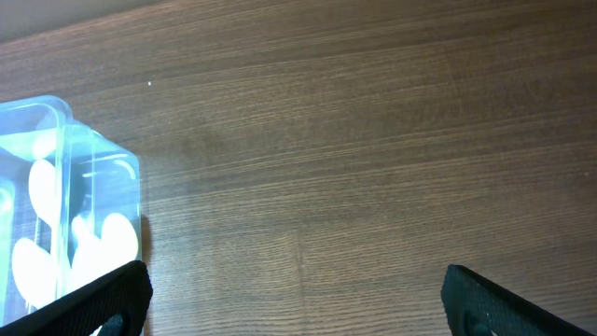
| end effector lateral offset to the container seen at (x=69, y=173) (cm; use signs: + is right) | -22 |
| the container seen at (x=69, y=173) ahead of fingertips along the gripper's pointing direction (cm) | 19 |
